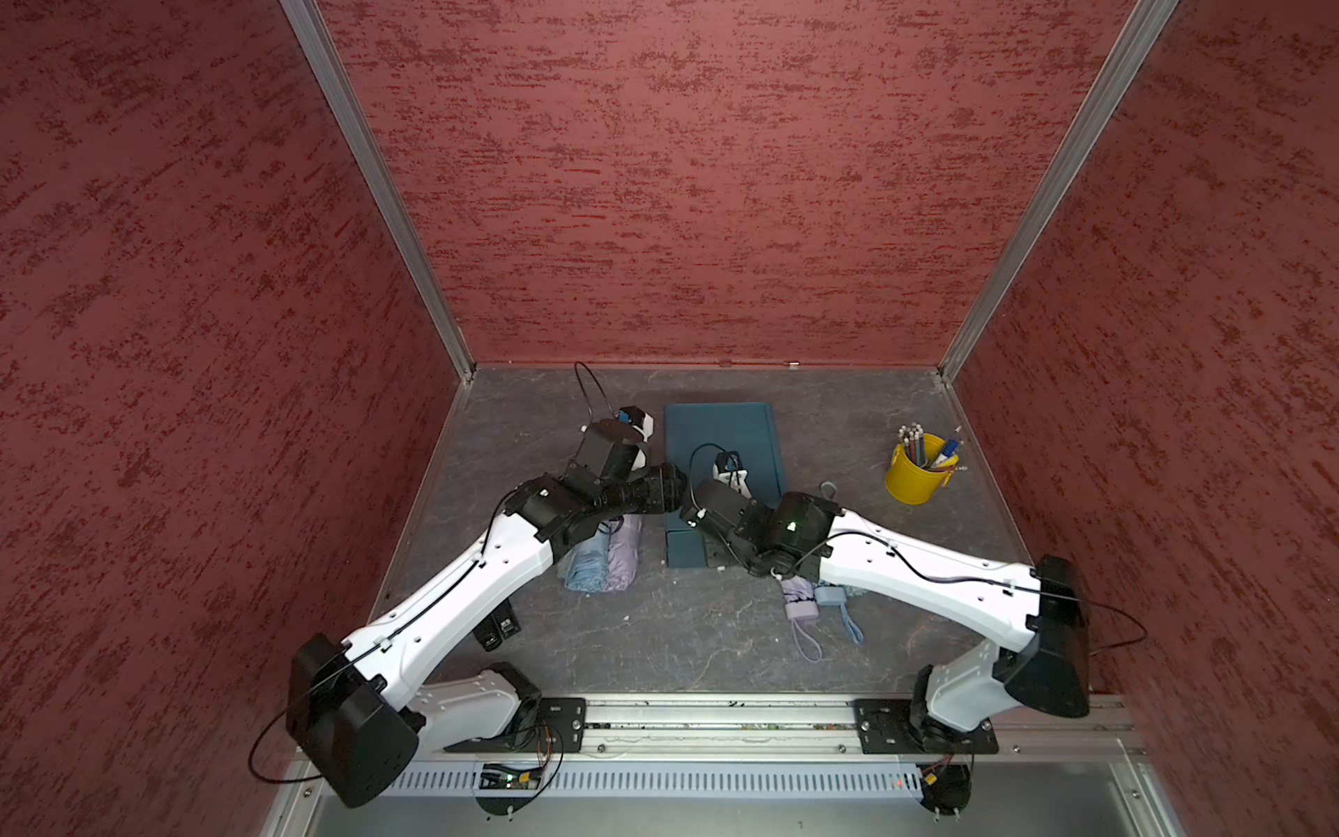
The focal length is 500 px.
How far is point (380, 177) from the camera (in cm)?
88.3
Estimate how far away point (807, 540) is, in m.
0.496
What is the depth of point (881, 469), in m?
1.054
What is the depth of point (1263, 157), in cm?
59.4
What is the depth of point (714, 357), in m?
1.260
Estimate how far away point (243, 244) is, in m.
0.636
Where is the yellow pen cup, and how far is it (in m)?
(906, 481), 0.949 m
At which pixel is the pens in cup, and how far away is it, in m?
(912, 435), 0.894 m
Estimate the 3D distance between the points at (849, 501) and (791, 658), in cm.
32.4
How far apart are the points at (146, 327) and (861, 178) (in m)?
1.012
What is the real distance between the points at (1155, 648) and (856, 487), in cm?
48.4
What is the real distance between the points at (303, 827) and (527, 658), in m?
0.335
